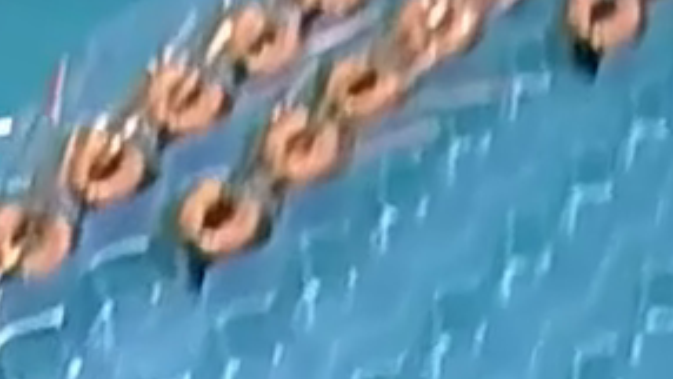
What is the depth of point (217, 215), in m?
0.42
